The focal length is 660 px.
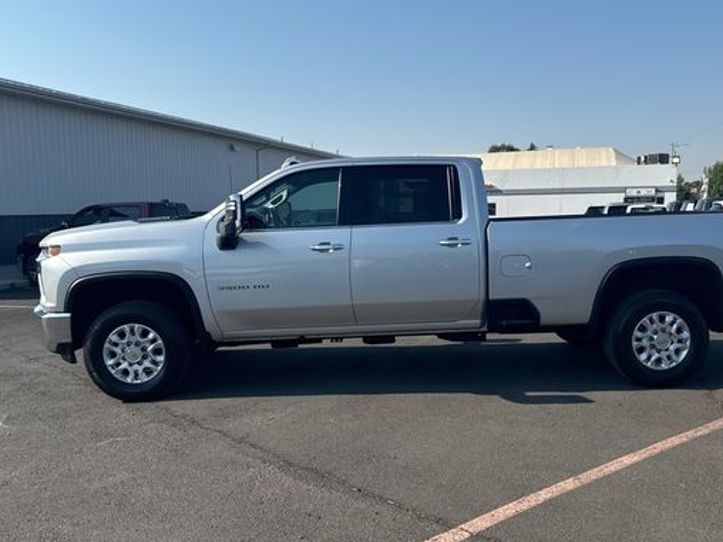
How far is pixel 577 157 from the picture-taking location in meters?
61.8

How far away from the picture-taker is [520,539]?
3398 mm

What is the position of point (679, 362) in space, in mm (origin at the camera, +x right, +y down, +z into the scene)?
(2915, 835, 5953)

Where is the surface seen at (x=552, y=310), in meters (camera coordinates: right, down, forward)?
(1.75, 0.36, 6.00)

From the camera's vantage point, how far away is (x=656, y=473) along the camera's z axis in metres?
4.15

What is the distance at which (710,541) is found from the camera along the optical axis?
332cm

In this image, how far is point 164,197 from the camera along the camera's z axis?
25653 millimetres

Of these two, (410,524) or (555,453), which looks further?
(555,453)

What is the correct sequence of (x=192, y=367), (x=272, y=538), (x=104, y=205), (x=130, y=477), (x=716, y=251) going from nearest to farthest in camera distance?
1. (x=272, y=538)
2. (x=130, y=477)
3. (x=716, y=251)
4. (x=192, y=367)
5. (x=104, y=205)

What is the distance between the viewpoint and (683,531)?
3.43 m

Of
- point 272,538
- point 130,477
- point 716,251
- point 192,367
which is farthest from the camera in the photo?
point 192,367

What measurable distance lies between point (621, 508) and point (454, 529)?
38.8 inches

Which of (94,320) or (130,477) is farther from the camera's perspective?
(94,320)

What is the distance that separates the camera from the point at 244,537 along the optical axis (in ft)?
11.7

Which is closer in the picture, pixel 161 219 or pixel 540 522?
pixel 540 522

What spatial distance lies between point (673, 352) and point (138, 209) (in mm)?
12979

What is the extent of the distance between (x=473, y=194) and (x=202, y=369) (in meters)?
3.51

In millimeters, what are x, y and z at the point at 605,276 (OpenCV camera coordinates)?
(2209, 51, 5917)

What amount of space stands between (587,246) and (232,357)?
168 inches

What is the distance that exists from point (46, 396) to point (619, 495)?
5.17 m

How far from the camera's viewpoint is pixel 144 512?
391cm

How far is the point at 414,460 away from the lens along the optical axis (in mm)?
4516

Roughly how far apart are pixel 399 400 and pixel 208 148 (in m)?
24.9
